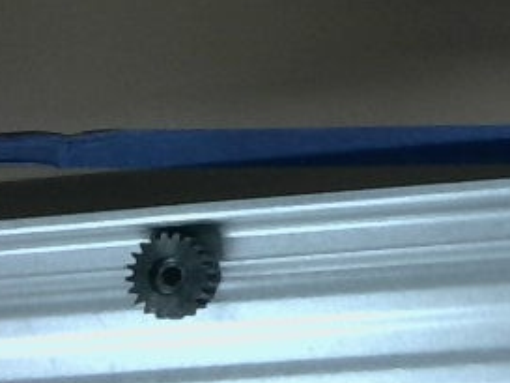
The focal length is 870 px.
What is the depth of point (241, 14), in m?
0.23
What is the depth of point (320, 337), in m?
0.22
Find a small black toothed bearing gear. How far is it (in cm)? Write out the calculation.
Pixel: (174, 277)
Endpoints: (141, 245), (203, 307)
Apparent span = sqrt((203 - 141)**2 + (307 - 245)**2) = 88 px
Real span ~ 2.2 cm
Depth = focal length * real span / apparent span = 870 * 2.2 / 88 = 21.8 cm
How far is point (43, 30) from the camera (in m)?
0.23
